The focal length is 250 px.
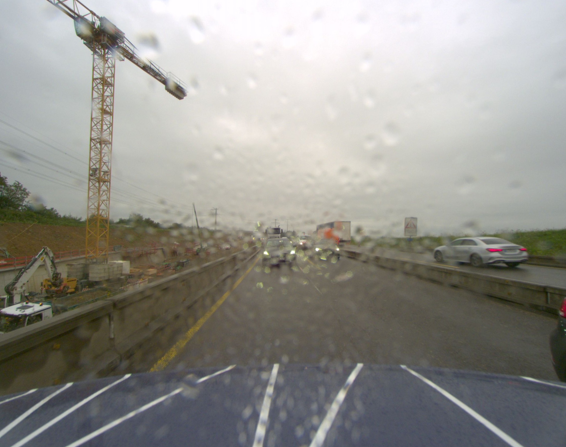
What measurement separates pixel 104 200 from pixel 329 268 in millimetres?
32653

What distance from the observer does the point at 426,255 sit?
20.4 m

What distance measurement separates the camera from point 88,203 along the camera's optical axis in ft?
101

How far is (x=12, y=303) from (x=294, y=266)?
894 inches

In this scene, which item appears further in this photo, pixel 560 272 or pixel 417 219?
pixel 417 219

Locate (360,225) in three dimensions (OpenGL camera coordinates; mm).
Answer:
(11194, -333, -36336)

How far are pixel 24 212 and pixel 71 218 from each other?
2188cm

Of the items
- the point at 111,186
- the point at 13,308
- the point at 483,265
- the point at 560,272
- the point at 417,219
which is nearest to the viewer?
the point at 560,272

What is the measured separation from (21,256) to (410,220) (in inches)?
2069

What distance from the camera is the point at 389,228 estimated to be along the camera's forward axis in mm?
27738

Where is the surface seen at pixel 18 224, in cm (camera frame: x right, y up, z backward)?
(-4538, -19, -4139)

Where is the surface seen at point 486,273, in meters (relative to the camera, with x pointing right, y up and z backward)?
(8.71, -2.16, -10.68)

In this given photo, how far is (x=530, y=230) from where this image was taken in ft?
73.0

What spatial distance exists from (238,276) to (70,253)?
1677 inches

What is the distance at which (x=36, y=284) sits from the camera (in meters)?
32.9

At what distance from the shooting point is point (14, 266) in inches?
1188

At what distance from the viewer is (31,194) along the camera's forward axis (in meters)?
55.6

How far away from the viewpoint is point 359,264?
47.5 feet

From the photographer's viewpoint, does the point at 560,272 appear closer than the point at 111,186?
Yes

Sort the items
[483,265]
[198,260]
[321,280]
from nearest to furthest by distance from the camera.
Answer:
[321,280], [483,265], [198,260]

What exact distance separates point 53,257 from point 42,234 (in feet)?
103

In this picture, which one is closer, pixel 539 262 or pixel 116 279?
pixel 539 262

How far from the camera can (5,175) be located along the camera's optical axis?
2010 inches
